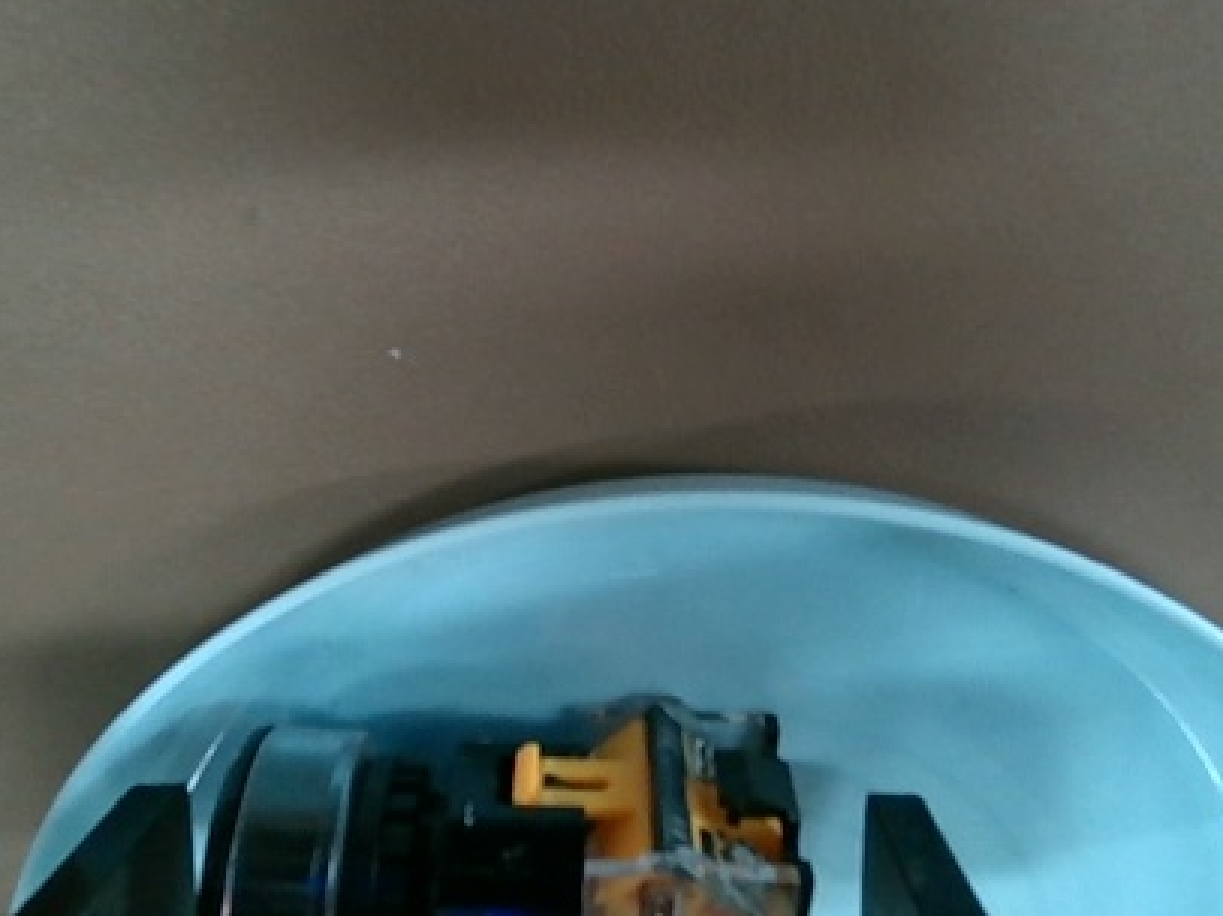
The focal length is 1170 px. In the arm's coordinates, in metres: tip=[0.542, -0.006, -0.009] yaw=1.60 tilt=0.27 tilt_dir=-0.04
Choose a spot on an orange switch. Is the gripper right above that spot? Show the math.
Orange switch: at (549, 908)
Where the gripper would land: (539, 823)
Offset right in the image ≈ 0.004 m
Offset up in the image ≈ 0.017 m (measured in the arm's xy plane; from this camera angle, the point appears below the landing spot)
Image right, in the arm's axes = (cos(yaw), sin(yaw)) = (cos(1.60), sin(1.60)) = (-0.029, 1.000)
Image up, in the arm's axes = (-sin(yaw), cos(yaw)) = (-1.000, -0.029)
Move = offset right × image right + offset up × image up = 0.004 × (-0.029, 1.000) + 0.017 × (-1.000, -0.029) = (-0.017, 0.004) m
Target = tip + move = (0.542, -0.006) + (-0.017, 0.004) = (0.525, -0.002) m
Length of the move = √((-0.017)² + 0.004²) = 0.017 m
Lined up (within 0.02 m)? 0.017 < 0.02, so yes
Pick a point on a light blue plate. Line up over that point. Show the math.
Light blue plate: at (1091, 700)
Where the gripper would land: (539, 823)
Offset right in the image ≈ 0.073 m
Offset up in the image ≈ 0.025 m
Image right, in the arm's axes = (cos(yaw), sin(yaw)) = (cos(1.60), sin(1.60)) = (-0.029, 1.000)
Image up, in the arm's axes = (-sin(yaw), cos(yaw)) = (-1.000, -0.029)
Move = offset right × image right + offset up × image up = 0.073 × (-0.029, 1.000) + 0.025 × (-1.000, -0.029) = (-0.027, 0.072) m
Target = tip + move = (0.542, -0.006) + (-0.027, 0.072) = (0.515, 0.066) m
Length of the move = √((-0.027)² + 0.072²) = 0.077 m
Already lined up (within 0.02 m)? 0.077 ≥ 0.02, so no
